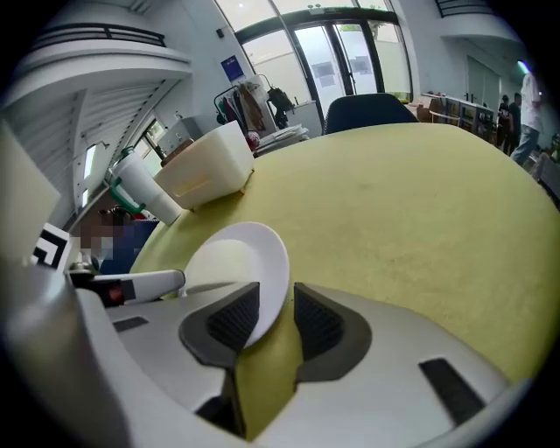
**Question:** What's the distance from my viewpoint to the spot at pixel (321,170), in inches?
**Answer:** Around 9.0 in.

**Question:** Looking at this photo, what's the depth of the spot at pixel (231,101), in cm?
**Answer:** Around 170.9 cm.

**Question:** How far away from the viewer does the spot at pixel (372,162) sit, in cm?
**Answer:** Around 19.5 cm.

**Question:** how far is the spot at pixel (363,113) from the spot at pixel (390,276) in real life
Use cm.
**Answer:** Around 53.5 cm.

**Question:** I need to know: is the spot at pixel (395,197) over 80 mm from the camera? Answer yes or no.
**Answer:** Yes.

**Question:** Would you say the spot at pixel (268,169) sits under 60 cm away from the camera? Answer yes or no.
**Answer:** Yes.

